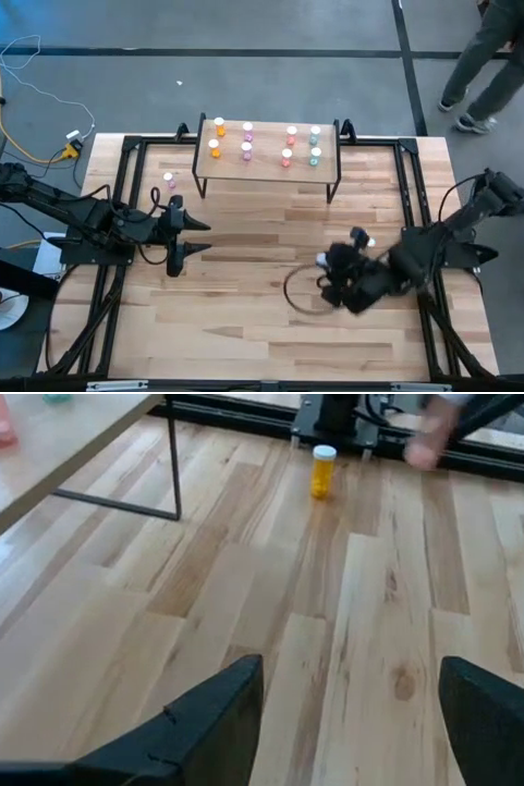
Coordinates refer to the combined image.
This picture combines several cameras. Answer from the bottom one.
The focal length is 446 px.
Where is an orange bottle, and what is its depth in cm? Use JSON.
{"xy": [323, 472], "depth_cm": 53.6}
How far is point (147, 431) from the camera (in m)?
0.63
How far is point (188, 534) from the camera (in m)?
0.48
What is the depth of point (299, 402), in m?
0.75
